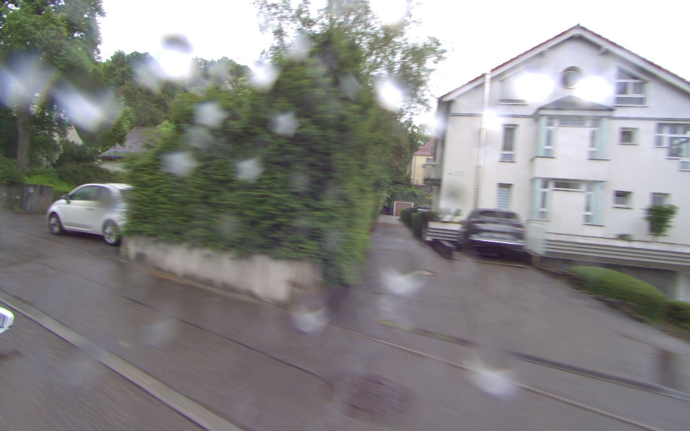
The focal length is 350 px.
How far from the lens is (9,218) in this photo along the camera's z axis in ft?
39.0

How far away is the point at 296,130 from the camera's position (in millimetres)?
5648

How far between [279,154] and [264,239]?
1.30 m

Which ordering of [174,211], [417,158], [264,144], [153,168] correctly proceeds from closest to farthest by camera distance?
[264,144]
[174,211]
[153,168]
[417,158]

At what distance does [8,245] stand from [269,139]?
6600 millimetres

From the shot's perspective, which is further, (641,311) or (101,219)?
(101,219)

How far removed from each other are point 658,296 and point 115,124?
21066mm

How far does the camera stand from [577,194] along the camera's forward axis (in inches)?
601

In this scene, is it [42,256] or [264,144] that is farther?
[42,256]

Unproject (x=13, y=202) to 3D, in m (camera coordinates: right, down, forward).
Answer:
(-12.97, -0.85, 13.81)

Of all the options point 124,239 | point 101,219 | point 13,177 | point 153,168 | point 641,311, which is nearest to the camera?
point 153,168

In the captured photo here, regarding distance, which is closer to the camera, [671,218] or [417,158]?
[671,218]

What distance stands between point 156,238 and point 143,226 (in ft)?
1.47

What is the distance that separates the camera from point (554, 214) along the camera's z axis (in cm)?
1544

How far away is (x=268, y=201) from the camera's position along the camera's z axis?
18.3 feet

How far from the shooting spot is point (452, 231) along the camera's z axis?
52.0 ft

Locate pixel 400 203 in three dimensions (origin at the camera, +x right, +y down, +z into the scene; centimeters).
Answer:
(854, -329, 5653)

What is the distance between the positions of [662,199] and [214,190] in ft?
67.4

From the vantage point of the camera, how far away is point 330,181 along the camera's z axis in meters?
5.61

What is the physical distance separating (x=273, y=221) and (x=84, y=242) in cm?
667

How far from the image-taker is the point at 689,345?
20.5 ft

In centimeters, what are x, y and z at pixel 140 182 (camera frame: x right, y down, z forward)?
(-417, -84, 717)

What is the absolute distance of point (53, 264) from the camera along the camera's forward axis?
629 centimetres
